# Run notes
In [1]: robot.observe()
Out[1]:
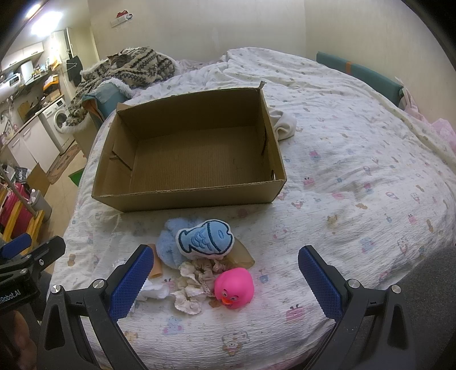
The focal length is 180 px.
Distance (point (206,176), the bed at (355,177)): 302 mm
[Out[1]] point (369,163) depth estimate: 300 mm
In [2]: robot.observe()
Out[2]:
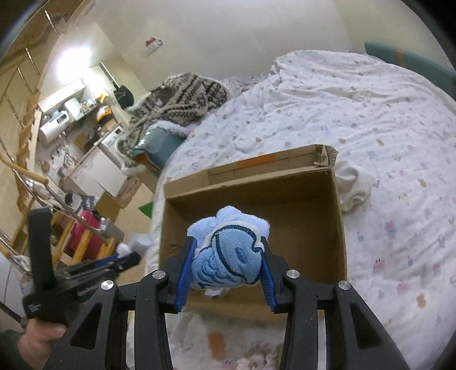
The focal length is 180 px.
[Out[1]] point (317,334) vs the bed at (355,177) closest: point (317,334)
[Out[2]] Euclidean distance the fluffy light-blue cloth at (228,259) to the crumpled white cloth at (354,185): 272 mm
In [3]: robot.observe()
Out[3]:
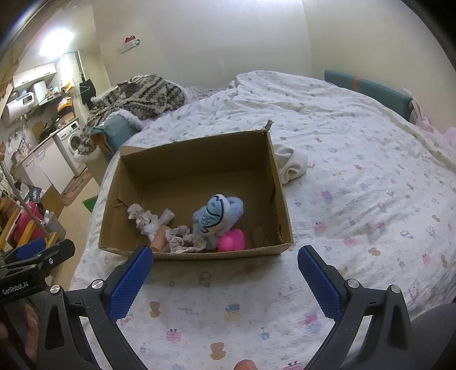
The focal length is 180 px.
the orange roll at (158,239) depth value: 280 mm
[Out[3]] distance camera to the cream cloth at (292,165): 337 mm
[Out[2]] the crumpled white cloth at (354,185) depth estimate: 246 mm
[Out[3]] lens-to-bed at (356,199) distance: 284 mm
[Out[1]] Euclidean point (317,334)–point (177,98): 403 mm
